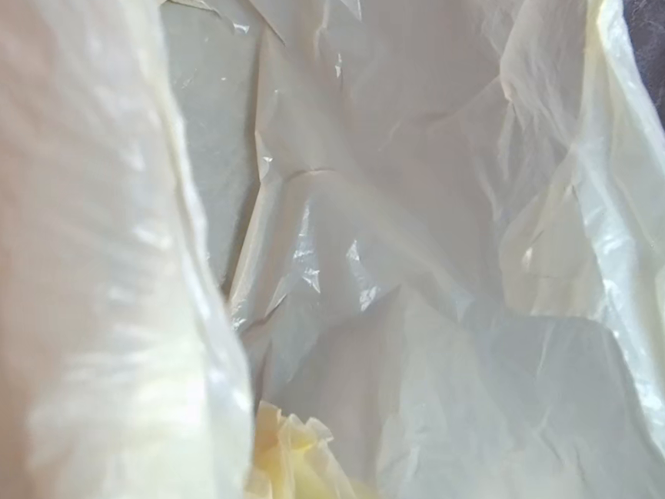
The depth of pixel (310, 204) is 27.7 cm.
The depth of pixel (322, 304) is 26.8 cm.
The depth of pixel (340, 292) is 27.1 cm.
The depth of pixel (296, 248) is 27.1 cm.
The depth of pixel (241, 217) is 26.8 cm.
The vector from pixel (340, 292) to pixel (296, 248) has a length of 2.9 cm.
